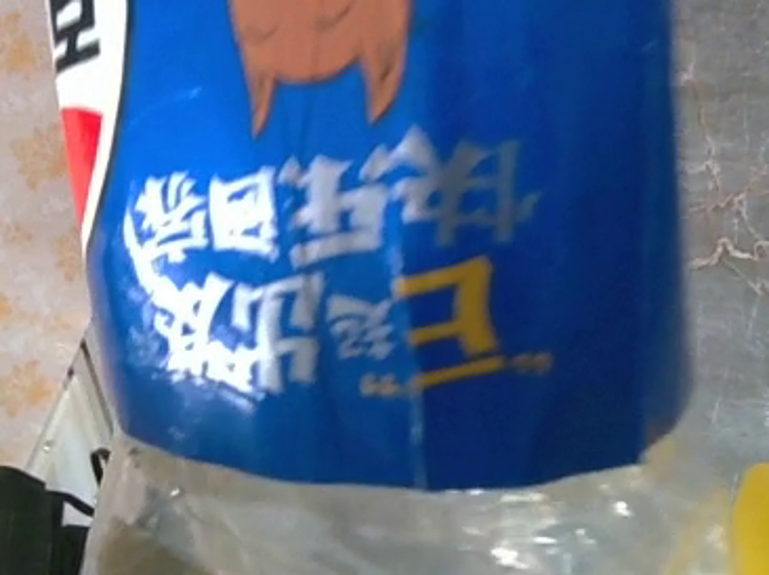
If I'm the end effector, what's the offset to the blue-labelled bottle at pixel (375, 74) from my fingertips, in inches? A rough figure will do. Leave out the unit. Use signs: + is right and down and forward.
0, -2, -1
